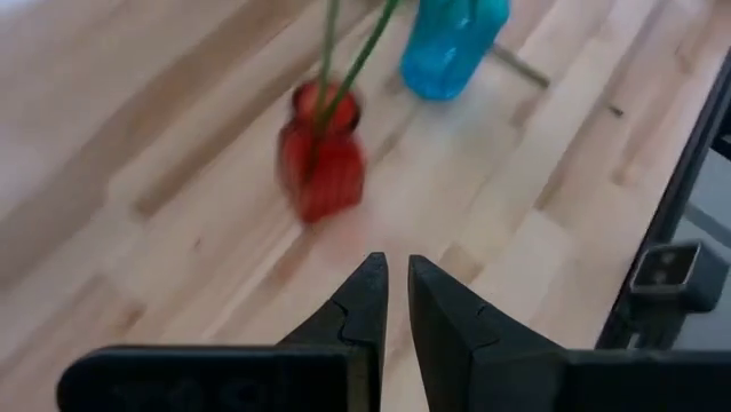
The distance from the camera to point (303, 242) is 274 millimeters.
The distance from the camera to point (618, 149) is 344 millimeters.
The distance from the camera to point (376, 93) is 325 millimeters.
